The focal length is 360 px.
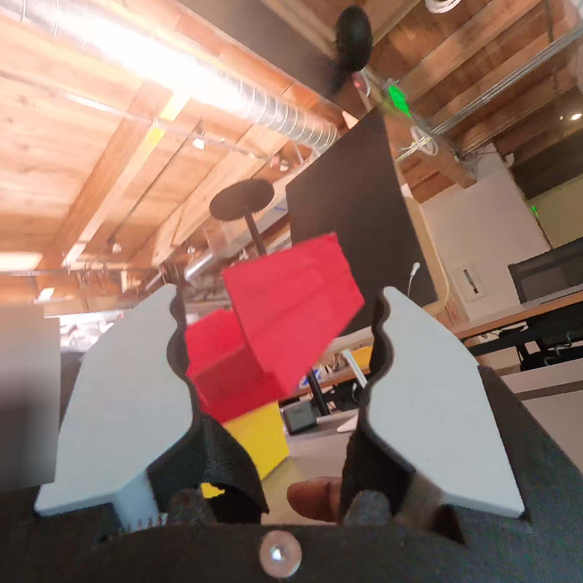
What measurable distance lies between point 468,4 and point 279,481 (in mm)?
4559

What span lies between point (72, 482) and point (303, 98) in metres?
3.823

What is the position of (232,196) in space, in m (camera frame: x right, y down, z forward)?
(-0.337, -0.535, 2.065)

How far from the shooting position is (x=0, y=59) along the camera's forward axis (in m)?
2.388

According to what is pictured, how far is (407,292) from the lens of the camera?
2.016 ft

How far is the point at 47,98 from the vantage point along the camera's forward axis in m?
2.778

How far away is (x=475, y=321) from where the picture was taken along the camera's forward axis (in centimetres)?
198.0

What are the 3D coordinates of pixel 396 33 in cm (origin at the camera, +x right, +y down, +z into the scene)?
(99.4, -242.8, 354.1)

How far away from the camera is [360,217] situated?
72.4 cm

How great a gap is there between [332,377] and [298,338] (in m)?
1.992

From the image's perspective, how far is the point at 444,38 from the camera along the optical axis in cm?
385.3

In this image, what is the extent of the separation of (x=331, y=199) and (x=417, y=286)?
294 millimetres

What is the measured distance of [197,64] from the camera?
7.029ft

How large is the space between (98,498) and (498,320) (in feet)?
5.971

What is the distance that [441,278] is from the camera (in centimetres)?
58.6

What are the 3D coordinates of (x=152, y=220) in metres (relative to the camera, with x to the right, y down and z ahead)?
(-1.928, -0.969, 4.932)

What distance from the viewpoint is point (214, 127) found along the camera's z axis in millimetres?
3767
